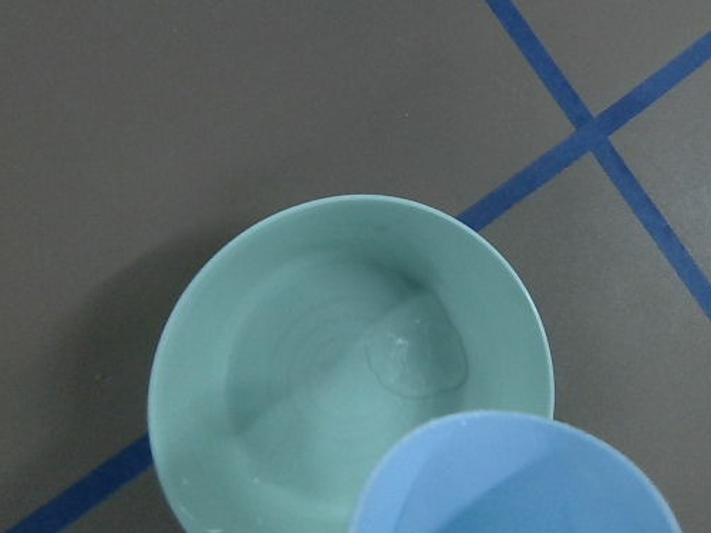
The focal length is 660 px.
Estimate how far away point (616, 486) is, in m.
0.155
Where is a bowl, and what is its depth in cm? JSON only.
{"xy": [359, 319], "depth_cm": 23.5}
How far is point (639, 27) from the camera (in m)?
0.289
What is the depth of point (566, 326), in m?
0.260
